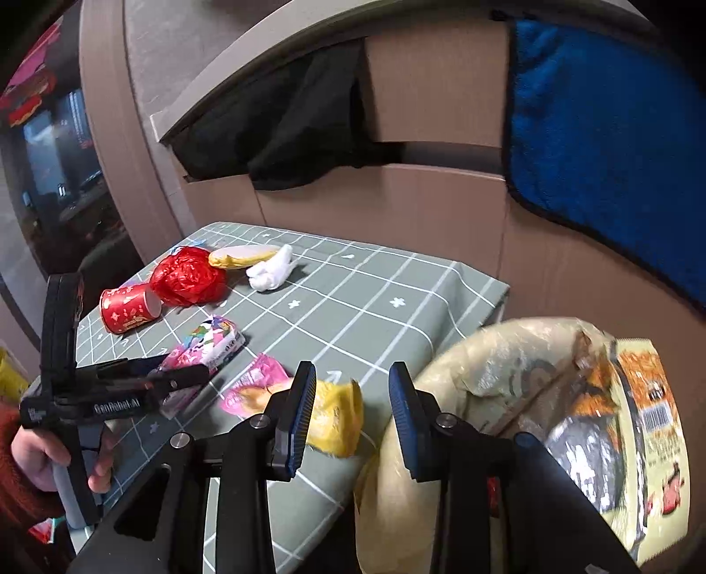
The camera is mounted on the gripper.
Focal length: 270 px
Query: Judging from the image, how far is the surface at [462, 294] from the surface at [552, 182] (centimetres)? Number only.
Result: 14.9
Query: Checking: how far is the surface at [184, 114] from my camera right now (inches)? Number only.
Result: 16.7
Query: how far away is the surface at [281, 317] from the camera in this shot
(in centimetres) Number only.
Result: 27.4
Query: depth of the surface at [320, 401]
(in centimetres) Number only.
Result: 14.4
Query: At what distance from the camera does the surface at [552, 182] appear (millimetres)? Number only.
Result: 166
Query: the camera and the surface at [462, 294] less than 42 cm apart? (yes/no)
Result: yes
